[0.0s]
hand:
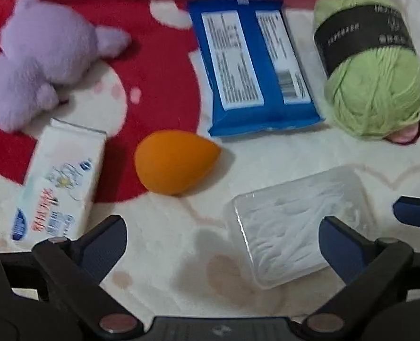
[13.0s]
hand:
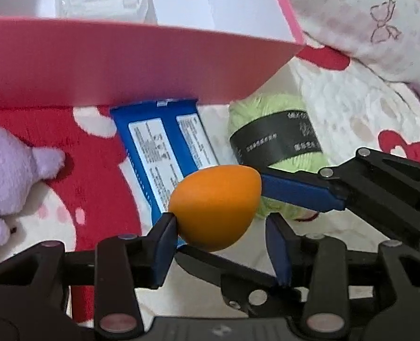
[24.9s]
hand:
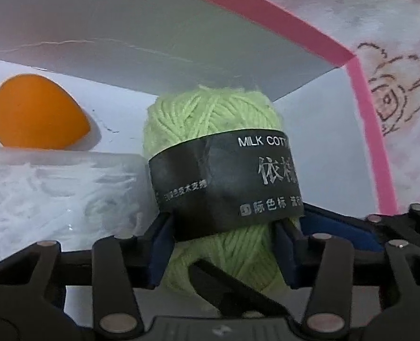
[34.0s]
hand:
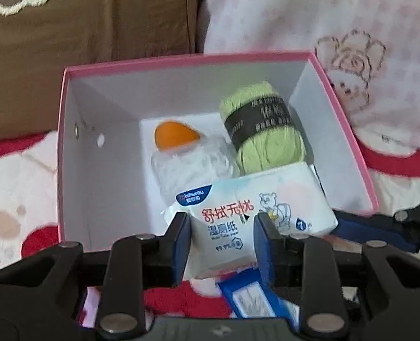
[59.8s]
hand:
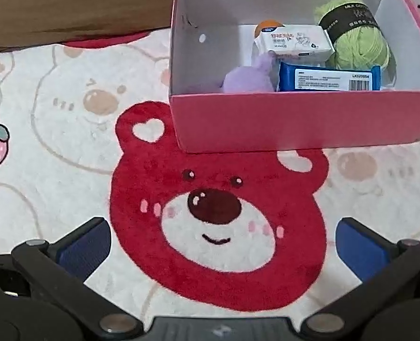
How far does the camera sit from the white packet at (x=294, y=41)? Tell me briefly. 37.8 cm, roughly.
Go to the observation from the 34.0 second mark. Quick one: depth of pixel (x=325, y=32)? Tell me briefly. Roughly 38.2 cm.
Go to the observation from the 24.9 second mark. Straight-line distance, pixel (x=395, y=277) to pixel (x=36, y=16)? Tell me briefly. 17.3 cm
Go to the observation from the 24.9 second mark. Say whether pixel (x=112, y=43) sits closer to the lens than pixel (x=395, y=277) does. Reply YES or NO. NO
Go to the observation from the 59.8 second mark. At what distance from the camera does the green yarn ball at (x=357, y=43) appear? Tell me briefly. That's 36.1 cm.
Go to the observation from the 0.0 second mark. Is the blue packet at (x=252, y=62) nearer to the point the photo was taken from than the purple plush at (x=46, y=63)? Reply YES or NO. NO
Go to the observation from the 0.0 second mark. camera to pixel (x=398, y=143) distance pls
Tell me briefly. The camera is 26.4 cm from pixel (x=398, y=143).
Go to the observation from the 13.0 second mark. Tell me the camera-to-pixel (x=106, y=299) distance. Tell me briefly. Pixel (x=106, y=299) sits about 7.2 cm away.
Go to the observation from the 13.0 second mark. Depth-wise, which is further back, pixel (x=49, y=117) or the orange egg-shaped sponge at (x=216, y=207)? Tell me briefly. It's pixel (x=49, y=117).
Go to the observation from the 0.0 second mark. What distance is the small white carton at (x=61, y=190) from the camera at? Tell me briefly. It's about 19.8 cm away.
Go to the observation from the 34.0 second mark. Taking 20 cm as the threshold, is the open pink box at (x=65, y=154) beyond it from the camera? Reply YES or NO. YES
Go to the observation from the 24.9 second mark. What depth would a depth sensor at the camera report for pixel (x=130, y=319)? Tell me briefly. Somewhere near 6.6 cm.
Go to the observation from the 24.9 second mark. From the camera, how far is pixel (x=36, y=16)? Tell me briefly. 14.1 cm, roughly.
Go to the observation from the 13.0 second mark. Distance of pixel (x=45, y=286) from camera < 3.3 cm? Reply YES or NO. NO
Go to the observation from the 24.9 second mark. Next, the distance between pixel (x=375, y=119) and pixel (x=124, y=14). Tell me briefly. Approximately 14.9 cm.
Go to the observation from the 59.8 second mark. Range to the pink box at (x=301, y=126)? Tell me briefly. About 33.7 cm.
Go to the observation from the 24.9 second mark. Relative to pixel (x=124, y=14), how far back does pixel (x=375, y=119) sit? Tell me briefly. 4.0 cm more distance.
